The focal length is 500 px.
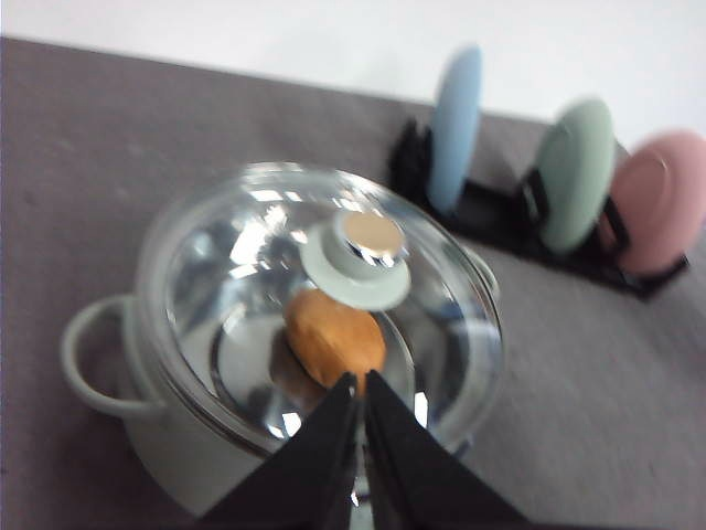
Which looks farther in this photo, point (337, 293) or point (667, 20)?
point (667, 20)

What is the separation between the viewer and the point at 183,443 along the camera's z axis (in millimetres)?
270

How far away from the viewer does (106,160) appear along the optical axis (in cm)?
53.0

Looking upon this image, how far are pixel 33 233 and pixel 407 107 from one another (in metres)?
0.615

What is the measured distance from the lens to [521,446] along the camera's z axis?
0.478 m

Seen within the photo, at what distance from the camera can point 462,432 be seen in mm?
298

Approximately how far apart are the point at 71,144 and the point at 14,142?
0.050 m

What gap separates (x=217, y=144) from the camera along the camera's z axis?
0.615 metres

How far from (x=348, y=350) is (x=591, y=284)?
487 millimetres

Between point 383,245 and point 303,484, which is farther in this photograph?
point 383,245

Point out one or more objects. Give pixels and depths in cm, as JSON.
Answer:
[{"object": "side handle", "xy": [94, 353], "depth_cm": 39.1}, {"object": "orange-brown potato", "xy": [333, 337], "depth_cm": 34.9}]

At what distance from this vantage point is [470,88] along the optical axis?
513 mm

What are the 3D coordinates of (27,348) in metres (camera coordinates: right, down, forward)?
(-0.254, 0.063, 0.375)

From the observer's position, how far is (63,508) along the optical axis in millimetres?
318

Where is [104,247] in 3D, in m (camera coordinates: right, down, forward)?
(-0.239, -0.015, 0.457)

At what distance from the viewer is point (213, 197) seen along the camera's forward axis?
13.70 inches

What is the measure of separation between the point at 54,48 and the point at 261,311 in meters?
0.482

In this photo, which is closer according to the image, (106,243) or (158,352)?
(158,352)
